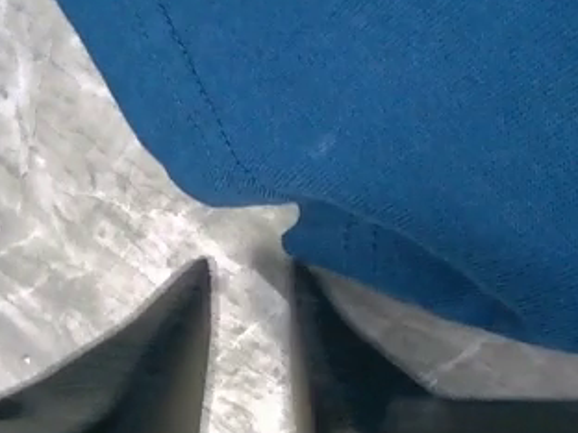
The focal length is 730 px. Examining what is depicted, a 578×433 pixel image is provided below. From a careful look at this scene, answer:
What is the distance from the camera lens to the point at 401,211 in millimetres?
108

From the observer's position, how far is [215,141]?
126 millimetres

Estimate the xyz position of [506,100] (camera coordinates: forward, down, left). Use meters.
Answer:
(0.094, -0.015, -0.028)

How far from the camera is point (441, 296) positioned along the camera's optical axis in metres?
0.120

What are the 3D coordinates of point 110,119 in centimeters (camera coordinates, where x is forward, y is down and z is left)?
(16.8, -2.3, 4.2)

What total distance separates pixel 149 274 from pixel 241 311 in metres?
0.027

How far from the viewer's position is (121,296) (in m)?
0.189

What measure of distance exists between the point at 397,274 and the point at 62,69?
0.315ft

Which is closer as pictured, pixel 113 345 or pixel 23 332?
pixel 113 345

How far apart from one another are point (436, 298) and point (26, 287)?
13.3 cm

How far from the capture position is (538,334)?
10.4cm

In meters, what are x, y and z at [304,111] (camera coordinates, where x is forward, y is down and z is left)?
(0.112, -0.016, -0.002)

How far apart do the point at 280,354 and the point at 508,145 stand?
0.087m

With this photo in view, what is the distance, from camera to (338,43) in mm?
104

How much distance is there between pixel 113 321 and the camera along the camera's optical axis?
0.194 meters

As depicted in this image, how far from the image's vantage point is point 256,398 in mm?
176

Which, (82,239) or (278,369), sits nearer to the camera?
(278,369)

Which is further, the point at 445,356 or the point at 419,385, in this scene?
the point at 445,356

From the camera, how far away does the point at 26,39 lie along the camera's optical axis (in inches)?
6.79

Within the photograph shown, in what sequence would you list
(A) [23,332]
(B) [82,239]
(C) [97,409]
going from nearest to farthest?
(C) [97,409] → (B) [82,239] → (A) [23,332]

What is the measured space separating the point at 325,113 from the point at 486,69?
25 millimetres

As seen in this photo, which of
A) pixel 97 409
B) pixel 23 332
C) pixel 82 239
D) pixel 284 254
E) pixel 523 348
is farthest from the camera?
pixel 23 332

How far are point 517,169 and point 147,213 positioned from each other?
100 millimetres
